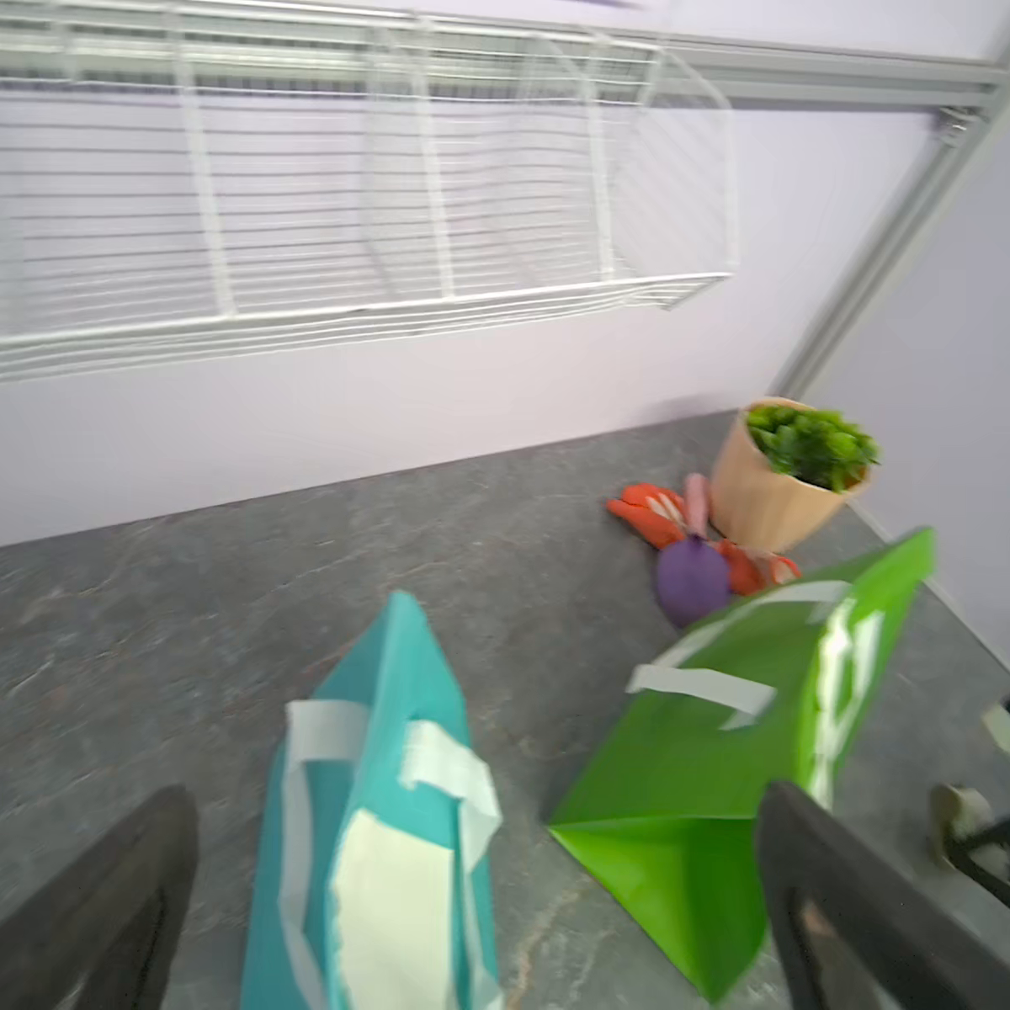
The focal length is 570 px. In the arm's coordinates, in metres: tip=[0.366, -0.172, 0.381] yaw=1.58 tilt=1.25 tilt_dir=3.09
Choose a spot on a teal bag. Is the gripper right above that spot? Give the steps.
Teal bag: pixel (373, 899)
Where the gripper would land: (387, 983)
Gap right in the picture ≈ -0.010 m
Gap up in the picture ≈ 0.024 m
Picture right, in the arm's axes = (cos(yaw), sin(yaw)) = (cos(1.58), sin(1.58)) = (-0.009, 1.000)
Picture up, in the arm's axes = (-sin(yaw), cos(yaw)) = (-1.000, -0.009)
Move = gap right × picture right + gap up × picture up = -0.010 × (-0.009, 1.000) + 0.024 × (-1.000, -0.009) = (-0.024, -0.010) m
Target = tip + move = (0.366, -0.172) + (-0.024, -0.010) = (0.342, -0.182) m
Length of the move = √((-0.024)² + (-0.010)²) = 0.026 m
Lined up (within 0.02 m)? 0.026 ≥ 0.02, so no
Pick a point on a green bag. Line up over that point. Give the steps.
Green bag: pixel (749, 703)
Where the gripper would land: (387, 983)
Gap right in the picture ≈ 0.189 m
Gap up in the picture ≈ 0.113 m
Picture right, in the arm's axes = (cos(yaw), sin(yaw)) = (cos(1.58), sin(1.58)) = (-0.009, 1.000)
Picture up, in the arm's axes = (-sin(yaw), cos(yaw)) = (-1.000, -0.009)
Move = gap right × picture right + gap up × picture up = 0.189 × (-0.009, 1.000) + 0.113 × (-1.000, -0.009) = (-0.115, 0.188) m
Target = tip + move = (0.366, -0.172) + (-0.115, 0.188) = (0.251, 0.016) m
Length of the move = √((-0.115)² + 0.188²) = 0.220 m
Already lined up (within 0.02 m)? 0.220 ≥ 0.02, so no
